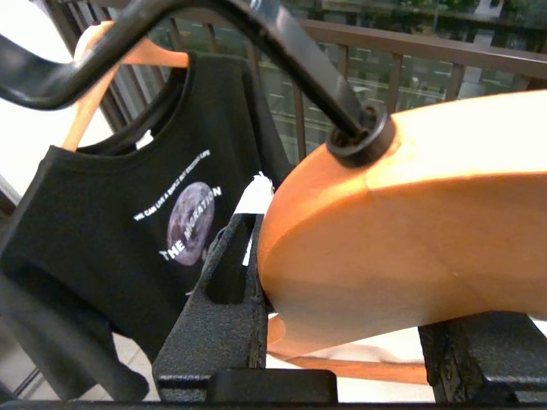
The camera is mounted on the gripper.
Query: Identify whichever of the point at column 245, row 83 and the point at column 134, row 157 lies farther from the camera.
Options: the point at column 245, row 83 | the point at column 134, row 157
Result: the point at column 245, row 83
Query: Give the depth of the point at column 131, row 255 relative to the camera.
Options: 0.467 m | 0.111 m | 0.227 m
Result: 0.467 m
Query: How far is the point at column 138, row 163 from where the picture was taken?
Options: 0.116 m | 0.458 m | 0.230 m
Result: 0.458 m
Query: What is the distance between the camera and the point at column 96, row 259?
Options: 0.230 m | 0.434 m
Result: 0.434 m
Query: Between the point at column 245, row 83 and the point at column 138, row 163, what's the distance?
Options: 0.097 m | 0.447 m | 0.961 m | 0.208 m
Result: 0.208 m
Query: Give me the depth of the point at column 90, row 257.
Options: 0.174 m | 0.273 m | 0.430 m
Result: 0.430 m
